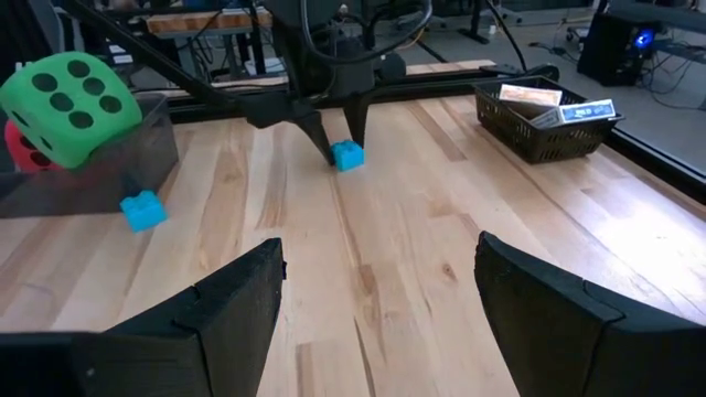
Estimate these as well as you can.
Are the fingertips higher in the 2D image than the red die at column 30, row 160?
No.
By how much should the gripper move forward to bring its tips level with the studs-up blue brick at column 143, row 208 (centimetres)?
22.4 cm ahead.
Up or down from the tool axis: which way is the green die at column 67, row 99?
Go up.
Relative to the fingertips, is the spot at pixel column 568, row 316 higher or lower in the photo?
In the photo, the spot at pixel column 568, row 316 appears lower than the fingertips.
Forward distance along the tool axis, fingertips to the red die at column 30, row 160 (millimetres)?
About 265 mm.
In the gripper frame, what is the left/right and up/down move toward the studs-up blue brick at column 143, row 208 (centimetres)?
Shift 21.3 cm left and 7.9 cm down.
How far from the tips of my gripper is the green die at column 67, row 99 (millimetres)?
The green die at column 67, row 99 is 337 mm away.
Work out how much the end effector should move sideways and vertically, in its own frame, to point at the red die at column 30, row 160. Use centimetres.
The gripper should go 34.8 cm left and 4.1 cm down.
